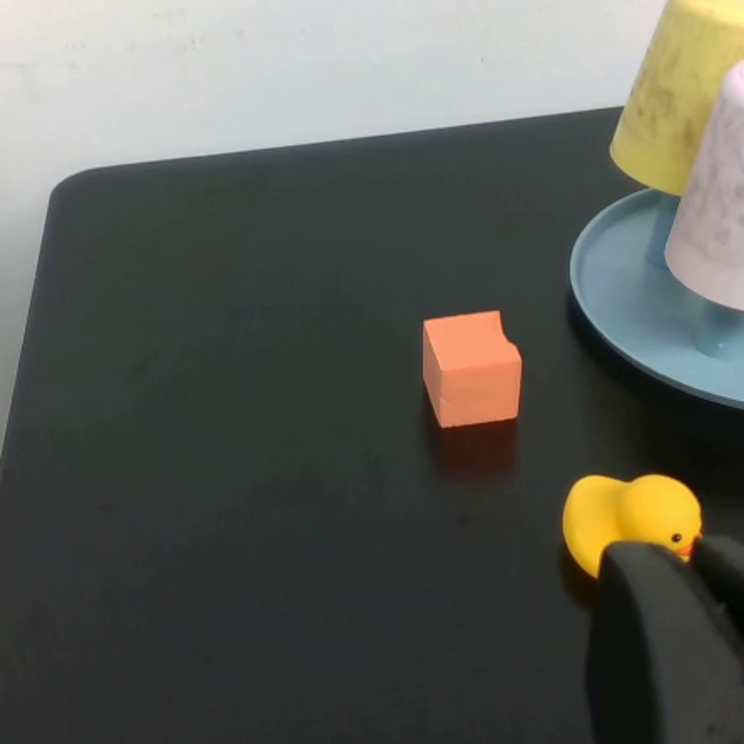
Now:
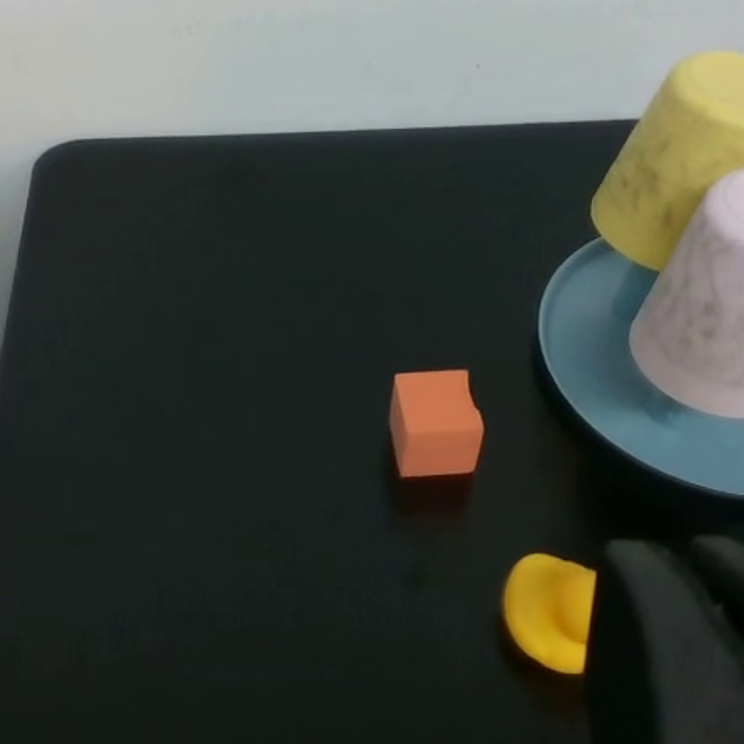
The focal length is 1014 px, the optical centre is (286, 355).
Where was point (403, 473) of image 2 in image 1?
[443, 424]
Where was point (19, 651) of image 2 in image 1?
[49, 613]
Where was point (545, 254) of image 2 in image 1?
[569, 221]
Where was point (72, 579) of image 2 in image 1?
[102, 543]
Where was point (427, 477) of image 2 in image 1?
[468, 425]
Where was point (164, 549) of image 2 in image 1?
[197, 509]
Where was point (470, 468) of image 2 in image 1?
[513, 414]
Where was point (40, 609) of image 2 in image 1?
[70, 573]
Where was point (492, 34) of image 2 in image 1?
[492, 24]
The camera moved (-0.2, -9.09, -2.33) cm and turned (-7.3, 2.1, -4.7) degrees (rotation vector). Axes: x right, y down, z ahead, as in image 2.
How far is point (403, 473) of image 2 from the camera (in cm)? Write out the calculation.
Match in image 1: (443, 424)
Lens distortion: small
With the camera's turn undone = (443, 424) rotated by (7.3, -2.1, 4.7) degrees = (404, 306)
Disparity in y = 306 − 473 = -167 px
Pixels from centre = 306 − 355 = -49 px
Depth = (focal length × move down − pixels from centre × move ahead) / disparity = (1014 × (-9.09) − (-49) × (-2.33)) / (-167) = (-9217.26 − 114.17) / (-167) = -9331.43 / (-167) = 55.9 cm
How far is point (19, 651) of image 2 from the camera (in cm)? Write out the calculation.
Match in image 1: (49, 613)
Lens distortion: small
With the camera's turn undone = (49, 613) rotated by (7.3, -2.1, 4.7) degrees = (0, 460)
Disparity in y = 460 − 651 = -191 px
Pixels from centre = 460 − 355 = 105 px
Depth = (focal length × move down − pixels from centre × move ahead) / disparity = (1014 × (-9.09) − 105 × (-2.33)) / (-191) = (-9217.26 − (-244.65)) / (-191) = -8972.61 / (-191) = 47.0 cm
